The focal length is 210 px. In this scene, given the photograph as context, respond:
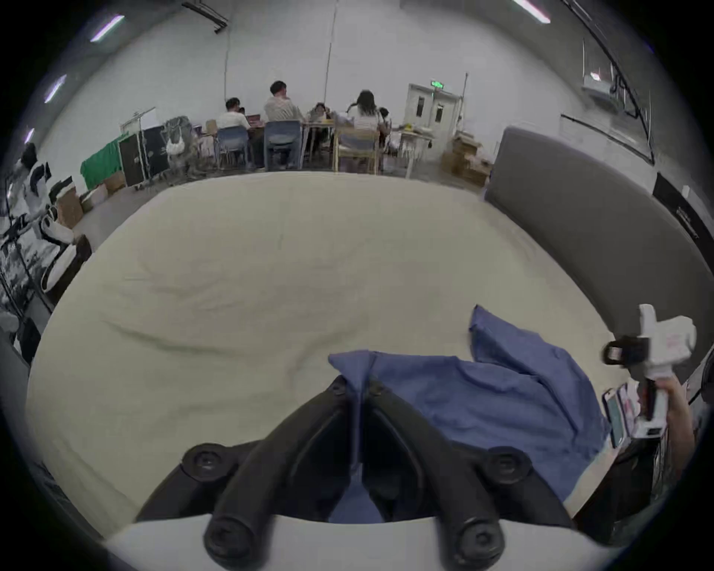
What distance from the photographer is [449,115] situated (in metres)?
4.280

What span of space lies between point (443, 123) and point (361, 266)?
6558 mm

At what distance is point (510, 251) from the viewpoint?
0.620 metres

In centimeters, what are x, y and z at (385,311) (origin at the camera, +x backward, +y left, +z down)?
(-37.1, -5.1, 4.4)

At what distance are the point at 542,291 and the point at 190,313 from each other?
883mm

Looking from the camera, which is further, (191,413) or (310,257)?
(310,257)

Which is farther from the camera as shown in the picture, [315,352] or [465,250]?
[465,250]

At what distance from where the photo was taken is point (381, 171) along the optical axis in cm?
331.6

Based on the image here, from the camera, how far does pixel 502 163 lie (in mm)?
904

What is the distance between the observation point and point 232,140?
2.195 meters

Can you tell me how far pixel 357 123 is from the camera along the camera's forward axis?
2.065 m

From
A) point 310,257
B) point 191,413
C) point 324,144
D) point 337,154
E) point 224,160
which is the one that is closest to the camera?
point 191,413

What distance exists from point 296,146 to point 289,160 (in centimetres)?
44.1

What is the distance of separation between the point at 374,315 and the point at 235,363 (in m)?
0.238

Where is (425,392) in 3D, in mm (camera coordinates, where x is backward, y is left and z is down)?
(-194, -71, 109)

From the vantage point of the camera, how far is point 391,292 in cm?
40.7

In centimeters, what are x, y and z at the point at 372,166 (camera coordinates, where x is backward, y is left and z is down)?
(-262.7, -21.2, -166.8)

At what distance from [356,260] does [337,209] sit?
0.279 m

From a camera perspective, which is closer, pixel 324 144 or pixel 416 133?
pixel 416 133

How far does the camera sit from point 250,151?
2498 millimetres

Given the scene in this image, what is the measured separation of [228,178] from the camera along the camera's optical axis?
906 millimetres

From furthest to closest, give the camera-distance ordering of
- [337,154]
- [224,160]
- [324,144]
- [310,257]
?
1. [324,144]
2. [224,160]
3. [337,154]
4. [310,257]

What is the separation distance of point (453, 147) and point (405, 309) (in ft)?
21.238
